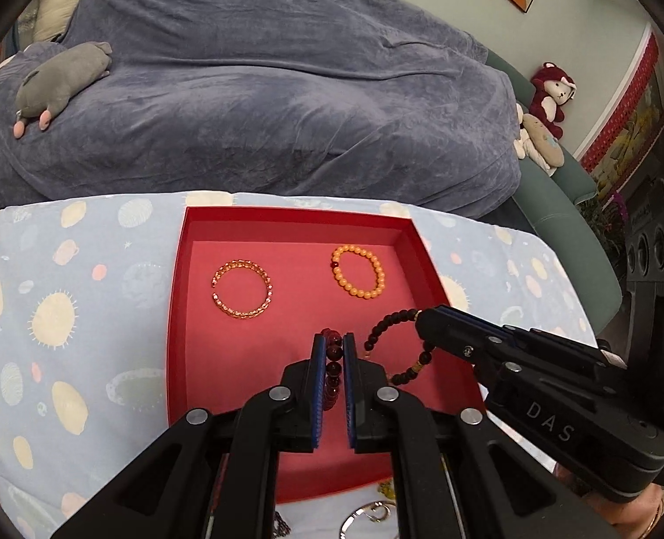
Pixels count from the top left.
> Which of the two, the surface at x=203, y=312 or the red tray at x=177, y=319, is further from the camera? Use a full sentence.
As for the surface at x=203, y=312 and the red tray at x=177, y=319, the farther away is the surface at x=203, y=312.
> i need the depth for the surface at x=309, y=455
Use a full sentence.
The camera sees the surface at x=309, y=455 at a depth of 175 mm.
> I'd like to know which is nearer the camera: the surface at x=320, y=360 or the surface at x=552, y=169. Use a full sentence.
In the depth comparison of the surface at x=320, y=360 and the surface at x=552, y=169, the closer one is the surface at x=320, y=360.
